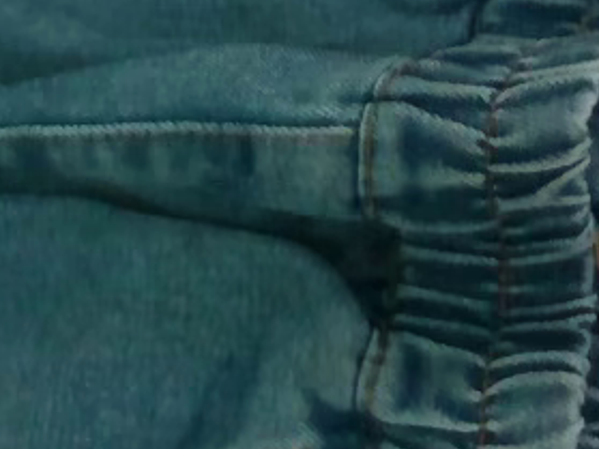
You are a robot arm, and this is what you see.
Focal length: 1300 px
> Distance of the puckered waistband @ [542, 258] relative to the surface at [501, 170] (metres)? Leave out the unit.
0.02
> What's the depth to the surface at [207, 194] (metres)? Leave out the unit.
0.27
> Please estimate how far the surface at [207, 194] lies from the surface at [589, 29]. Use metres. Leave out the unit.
0.08
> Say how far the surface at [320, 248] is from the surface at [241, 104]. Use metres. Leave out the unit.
0.03
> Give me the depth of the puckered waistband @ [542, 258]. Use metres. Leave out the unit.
0.24
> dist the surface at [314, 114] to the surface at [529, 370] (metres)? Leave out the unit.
0.06
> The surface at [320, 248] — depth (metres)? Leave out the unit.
0.27
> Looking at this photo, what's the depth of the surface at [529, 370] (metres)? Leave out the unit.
0.24
